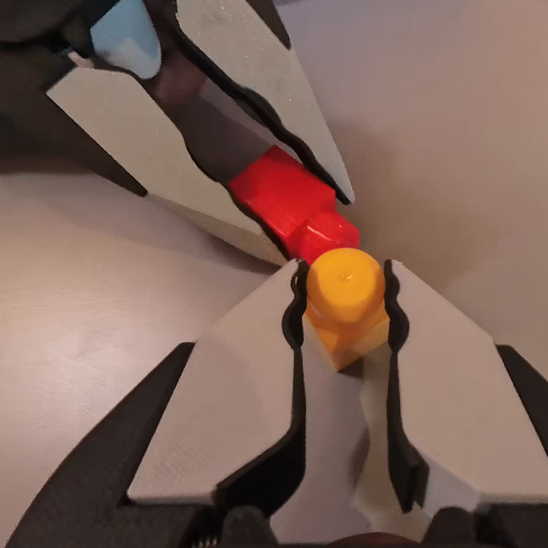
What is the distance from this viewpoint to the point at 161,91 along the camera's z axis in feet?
0.66

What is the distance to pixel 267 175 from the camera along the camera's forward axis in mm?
182

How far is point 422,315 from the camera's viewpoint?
0.10 metres

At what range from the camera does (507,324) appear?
166mm

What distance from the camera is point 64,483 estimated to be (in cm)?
6.9

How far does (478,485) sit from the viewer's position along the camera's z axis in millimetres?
56

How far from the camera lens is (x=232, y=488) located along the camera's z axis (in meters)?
0.06

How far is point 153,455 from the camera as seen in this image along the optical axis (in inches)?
2.82

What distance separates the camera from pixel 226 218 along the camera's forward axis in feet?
0.55
